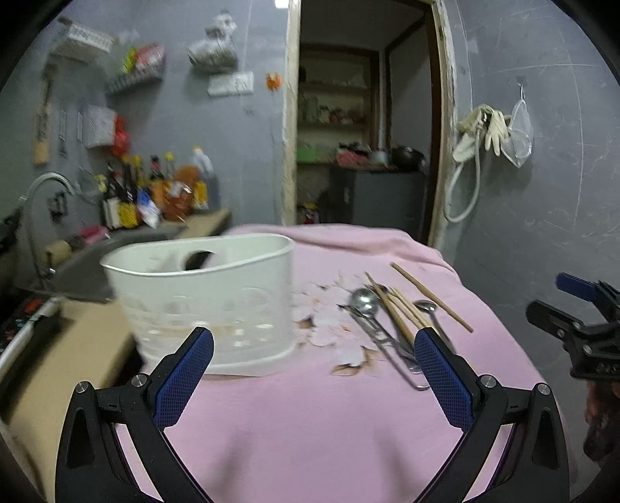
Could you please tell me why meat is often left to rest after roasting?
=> Resting helps the meat hold on to its juices when it is sliced.
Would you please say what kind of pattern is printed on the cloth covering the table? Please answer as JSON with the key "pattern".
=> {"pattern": "floral"}
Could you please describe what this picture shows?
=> A two-fingered gripper faces a covered table holding a white basket, metal utensils and chopsticks, in a kitchen with a sink, bottles and an open doorway.
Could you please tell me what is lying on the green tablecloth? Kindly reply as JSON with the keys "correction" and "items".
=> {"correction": "The tablecloth is pink, not green.", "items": ["metal utensils", "chopsticks", "white plastic basket"]}
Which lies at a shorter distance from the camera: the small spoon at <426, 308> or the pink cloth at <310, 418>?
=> Going with the pink cloth.
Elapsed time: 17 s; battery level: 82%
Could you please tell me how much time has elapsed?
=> The elapsed time is 17 seconds.
